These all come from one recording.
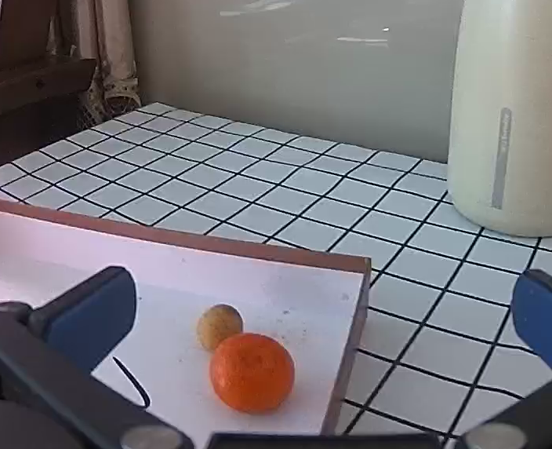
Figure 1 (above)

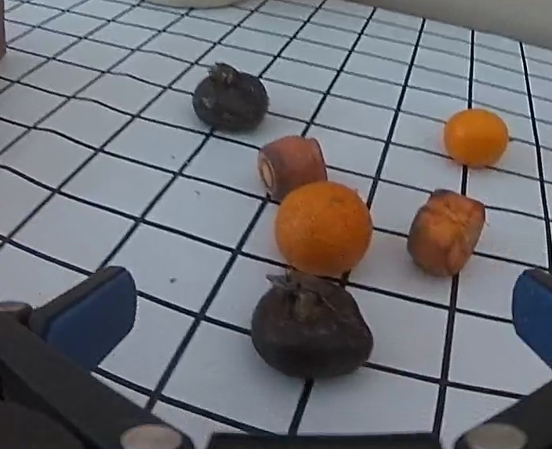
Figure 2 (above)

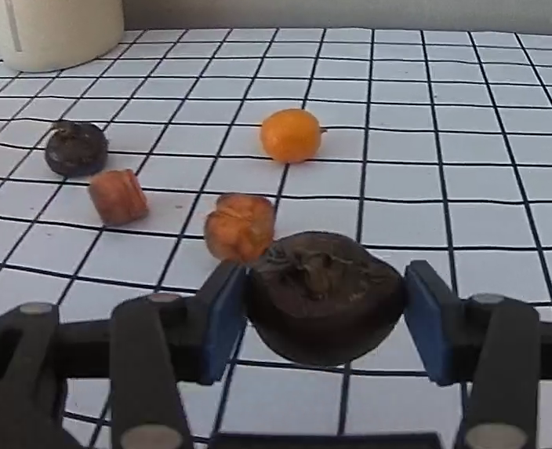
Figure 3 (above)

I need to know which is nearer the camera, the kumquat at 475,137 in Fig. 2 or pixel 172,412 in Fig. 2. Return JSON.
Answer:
{"result": "pixel 172,412 in Fig. 2"}
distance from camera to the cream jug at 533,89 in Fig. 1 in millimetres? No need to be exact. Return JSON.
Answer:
{"result_mm": 373}
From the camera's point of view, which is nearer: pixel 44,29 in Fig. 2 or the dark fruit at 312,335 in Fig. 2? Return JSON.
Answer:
{"result": "dark fruit at 312,335 in Fig. 2"}
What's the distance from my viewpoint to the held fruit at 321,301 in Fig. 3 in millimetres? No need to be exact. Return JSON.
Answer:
{"result_mm": 127}
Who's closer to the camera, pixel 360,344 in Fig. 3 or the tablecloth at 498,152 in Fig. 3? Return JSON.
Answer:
{"result": "pixel 360,344 in Fig. 3"}
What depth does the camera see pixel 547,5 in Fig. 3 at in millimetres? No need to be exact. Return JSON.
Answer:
{"result_mm": 510}
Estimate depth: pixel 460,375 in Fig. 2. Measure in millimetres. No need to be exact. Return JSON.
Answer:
{"result_mm": 208}
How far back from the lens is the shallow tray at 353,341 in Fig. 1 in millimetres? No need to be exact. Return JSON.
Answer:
{"result_mm": 292}
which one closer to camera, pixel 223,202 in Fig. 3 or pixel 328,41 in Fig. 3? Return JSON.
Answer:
{"result": "pixel 223,202 in Fig. 3"}
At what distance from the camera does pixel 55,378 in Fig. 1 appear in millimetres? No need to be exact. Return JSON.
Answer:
{"result_mm": 73}
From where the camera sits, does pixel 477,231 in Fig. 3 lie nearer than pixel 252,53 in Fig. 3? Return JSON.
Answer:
{"result": true}
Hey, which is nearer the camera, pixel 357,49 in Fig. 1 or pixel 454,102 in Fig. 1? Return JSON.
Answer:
{"result": "pixel 454,102 in Fig. 1"}
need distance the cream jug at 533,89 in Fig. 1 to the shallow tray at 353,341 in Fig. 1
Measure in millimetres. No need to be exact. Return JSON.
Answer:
{"result_mm": 221}
